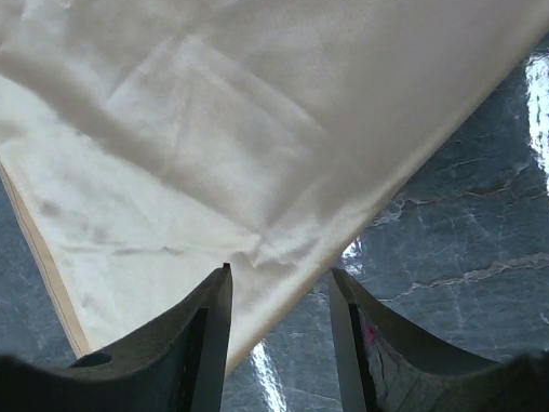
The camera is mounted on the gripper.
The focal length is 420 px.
Guess how far pixel (370, 125) is from the lens. 17.1 cm.
How far is pixel (358, 155) located from pixel (253, 303)? 10.3 cm.
Is pixel (536, 247) further away from the camera than pixel (239, 150)? Nope.
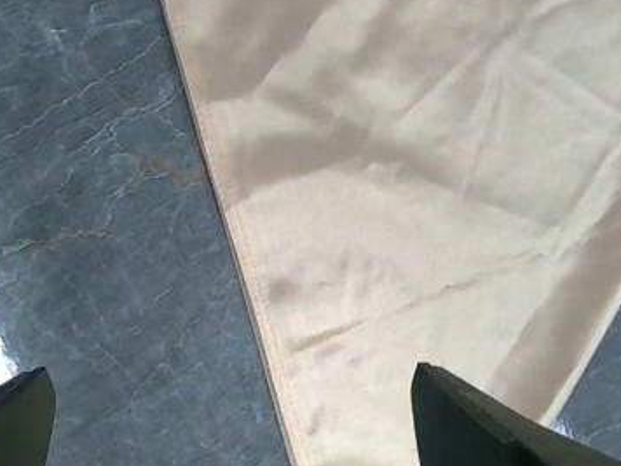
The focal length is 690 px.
Guess how far pixel (241, 68) is from the lens. 30.3 cm.
How far is pixel (525, 231) located from pixel (241, 68)? 17.0 cm.
Is pixel (534, 440) further away from the camera than pixel (56, 182)? Nope.
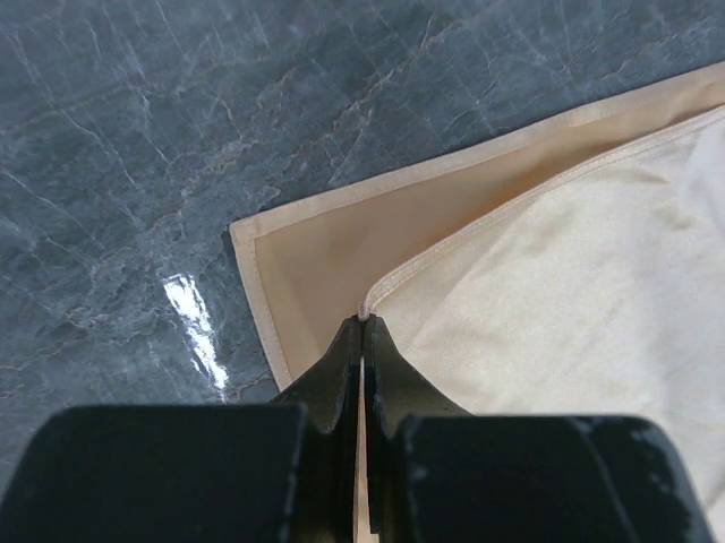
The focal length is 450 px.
Guess how far pixel (632, 63) is from the lens. 20.6 cm.
How far is pixel (173, 246) located from pixel (322, 172)? 6.7 cm.
Is pixel (707, 367) further away from the camera than pixel (303, 28)? Yep.
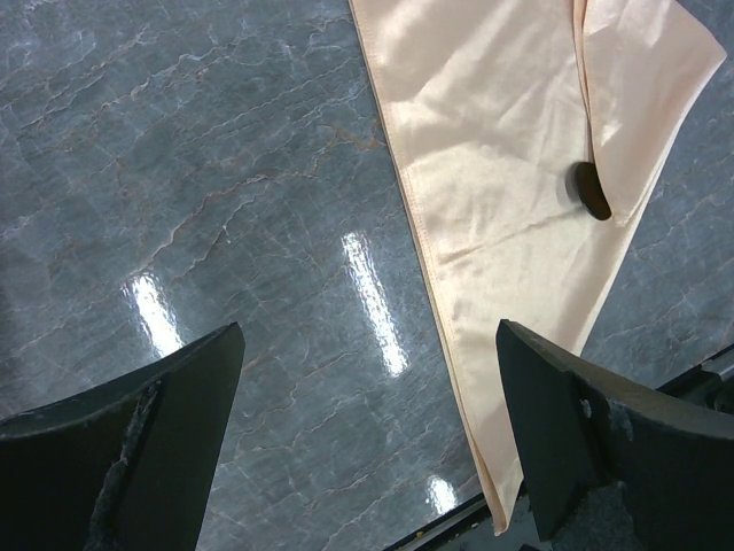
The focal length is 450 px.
Guess how far pixel (694, 408) is from the lens. 8.0 cm.
How far is pixel (164, 401) located from pixel (18, 154)? 24.2 cm.
Is pixel (574, 380) further away from the camera than pixel (10, 198)? Nope.
